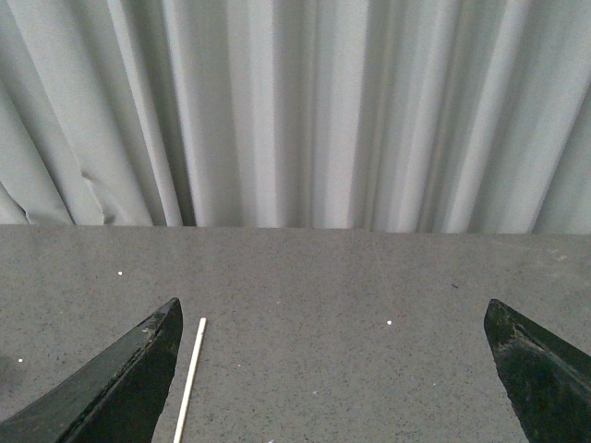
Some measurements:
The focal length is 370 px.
* **claw alignment to the cream chopstick near (189,378):** 13 centimetres to the left / 28 centimetres down.
* **the cream chopstick near (189,378) depth from viewpoint:** 41 centimetres.
